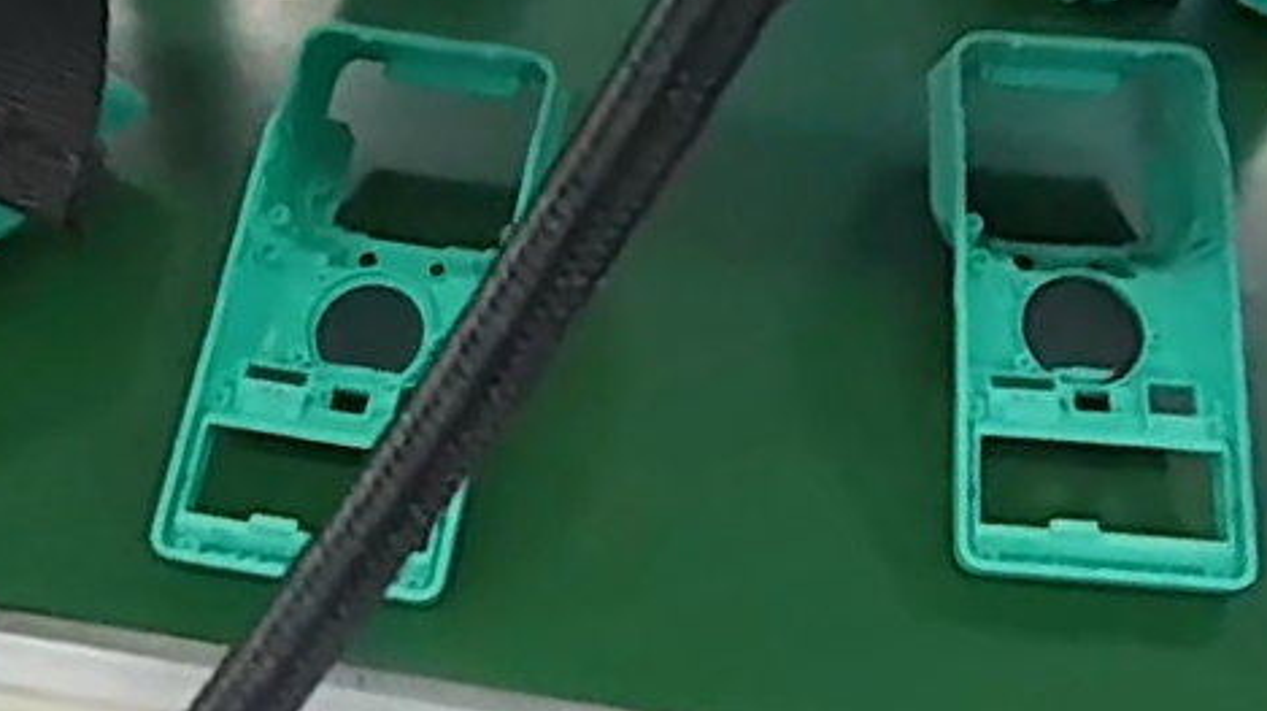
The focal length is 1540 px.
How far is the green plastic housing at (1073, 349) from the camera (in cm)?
45.0
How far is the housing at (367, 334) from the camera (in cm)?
45.2
